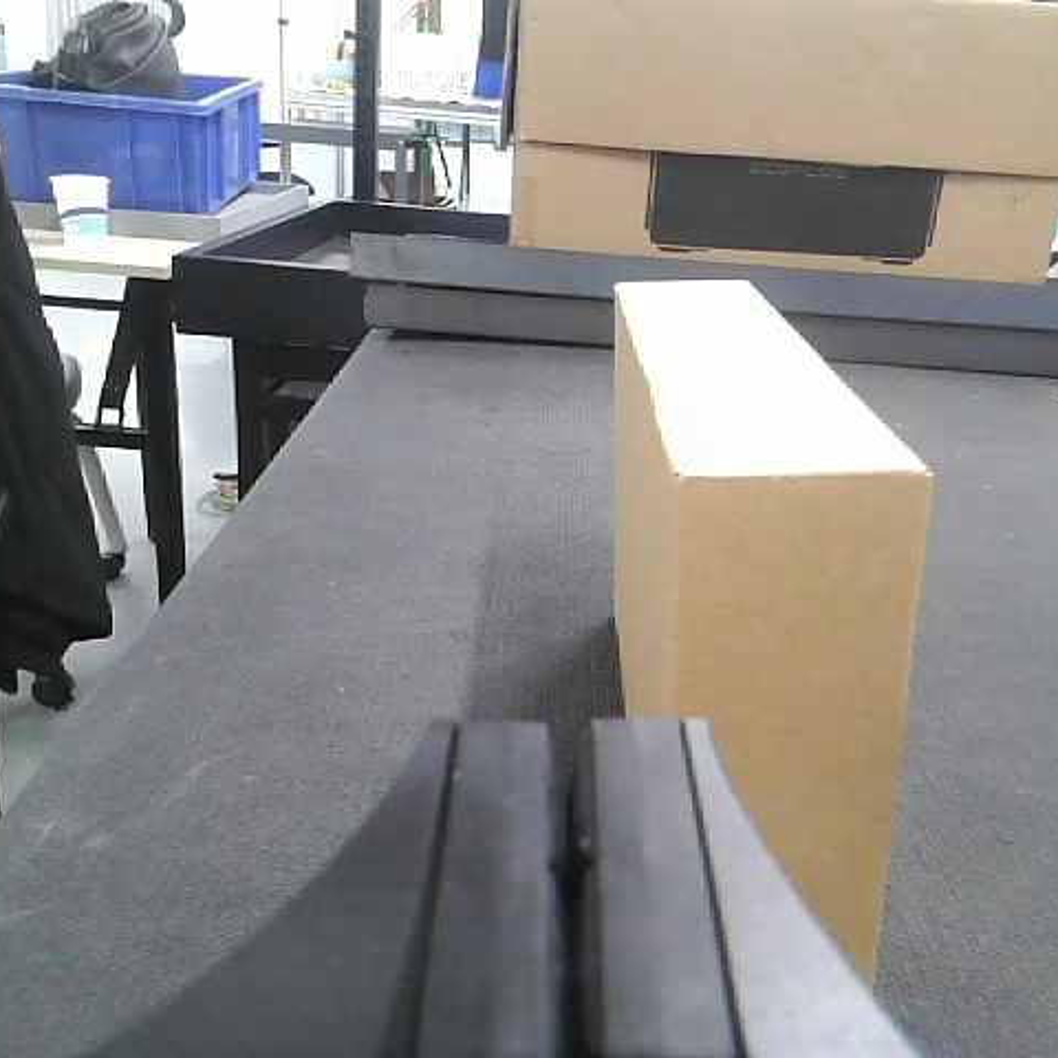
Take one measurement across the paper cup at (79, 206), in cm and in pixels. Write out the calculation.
True span ≈ 7.4 cm
Edges: (79, 175), (79, 232)
Apparent span = 232 − 175 = 57 px
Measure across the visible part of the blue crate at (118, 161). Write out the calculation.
True span ≈ 14.9 cm
Edges: (118, 206), (120, 96)
Apparent span = √((120 − 118)² + (206 − 96)²) = 110 px
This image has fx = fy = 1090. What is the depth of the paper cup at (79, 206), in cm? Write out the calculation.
Depth = focal length × true span / apparent span = 1090 × 7.4 / 57 = 141.5 cm
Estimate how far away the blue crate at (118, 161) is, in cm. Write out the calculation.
Depth = focal length × true span / apparent span = 1090 × 14.9 / 110 = 147.6 cm
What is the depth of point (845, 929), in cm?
26.5
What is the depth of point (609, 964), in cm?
7.7
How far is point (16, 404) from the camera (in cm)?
94.4
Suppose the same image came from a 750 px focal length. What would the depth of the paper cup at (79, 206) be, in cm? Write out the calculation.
Depth = focal length × true span / apparent span = 750 × 7.4 / 57 = 97.4 cm
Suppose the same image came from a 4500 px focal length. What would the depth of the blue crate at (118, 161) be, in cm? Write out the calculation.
Depth = focal length × true span / apparent span = 4500 × 14.9 / 110 = 609.5 cm
